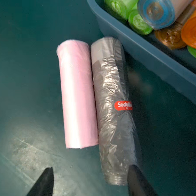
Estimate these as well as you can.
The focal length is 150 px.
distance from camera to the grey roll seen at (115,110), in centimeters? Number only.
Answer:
16.3
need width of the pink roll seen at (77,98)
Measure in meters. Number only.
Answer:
0.041
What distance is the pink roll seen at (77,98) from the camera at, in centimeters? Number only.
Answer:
17.7
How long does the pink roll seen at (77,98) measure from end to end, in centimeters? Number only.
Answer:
12.8
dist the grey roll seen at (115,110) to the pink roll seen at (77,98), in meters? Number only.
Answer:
0.047
